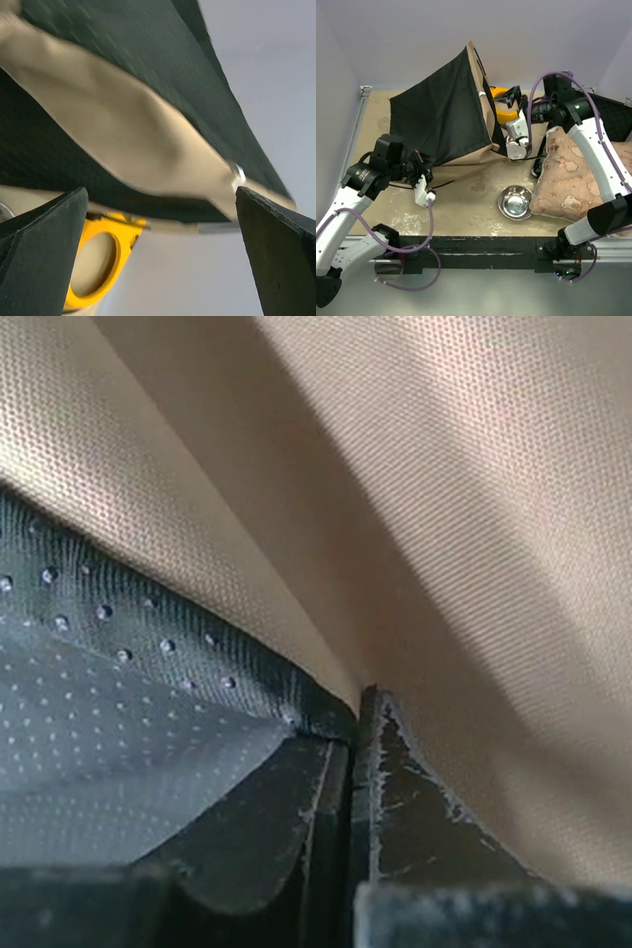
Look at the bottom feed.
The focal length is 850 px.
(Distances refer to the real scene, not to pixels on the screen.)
range the spot at pixel <197, 671> to the spot at pixel <243, 747>	1.5 centimeters
the spot at pixel <197, 671> camera distance	13.0 centimeters
the spot at pixel <327, 769> distance to camera	10.7 centimeters
